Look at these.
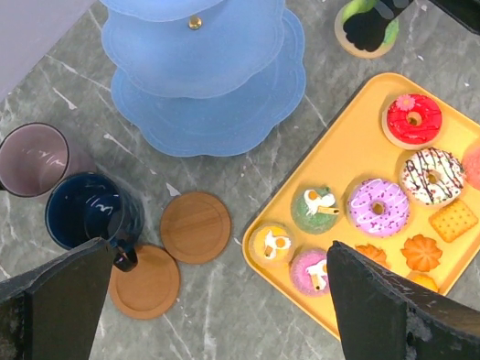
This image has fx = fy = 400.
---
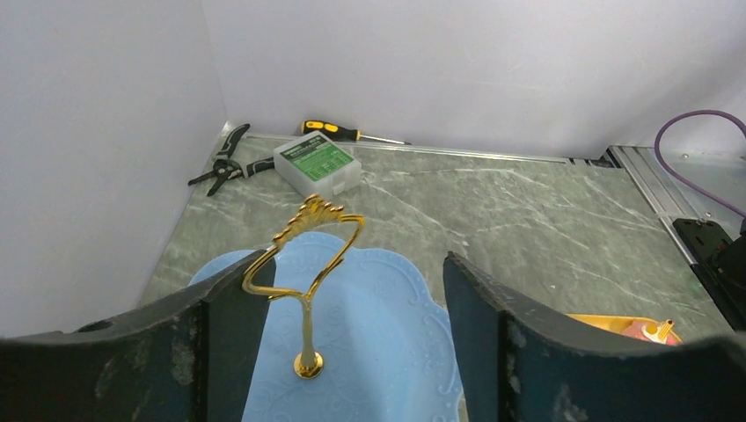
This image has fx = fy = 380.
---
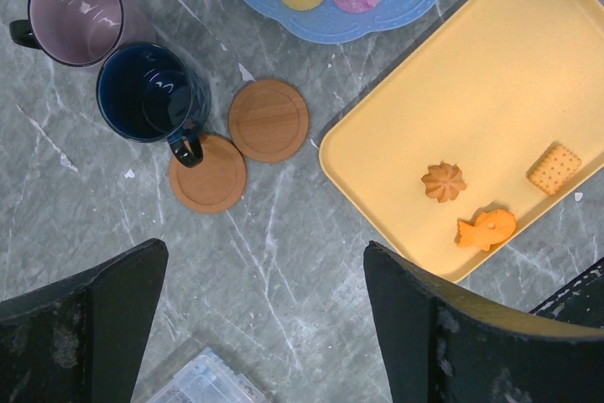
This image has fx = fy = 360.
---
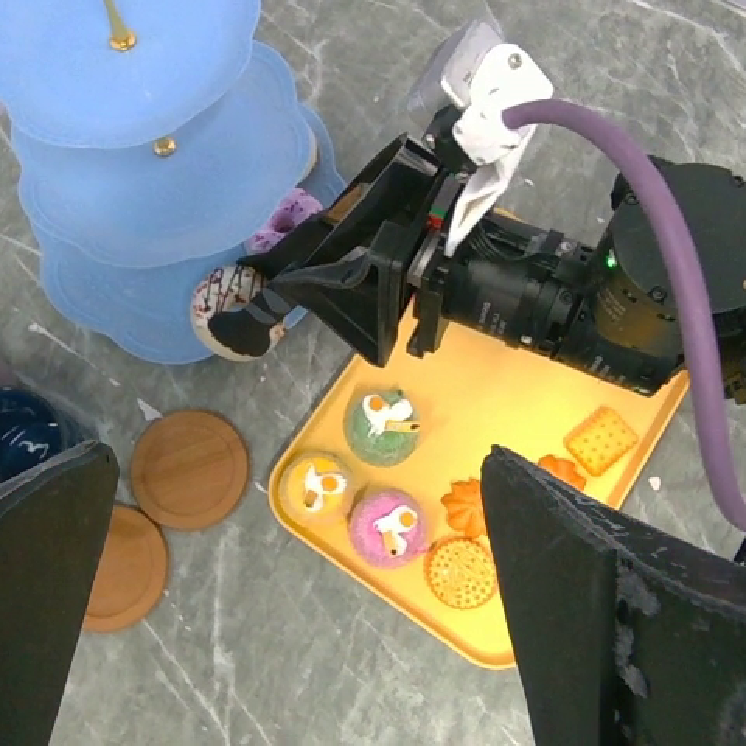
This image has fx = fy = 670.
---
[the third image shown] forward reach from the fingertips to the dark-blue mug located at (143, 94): 26.3 centimeters
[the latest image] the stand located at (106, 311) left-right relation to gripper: left
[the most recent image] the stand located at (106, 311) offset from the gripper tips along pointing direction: 29.4 centimeters
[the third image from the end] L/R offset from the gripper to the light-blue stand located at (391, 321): 1.7 centimeters to the right
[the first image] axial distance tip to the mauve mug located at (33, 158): 26.5 centimeters
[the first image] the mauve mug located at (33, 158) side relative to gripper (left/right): left
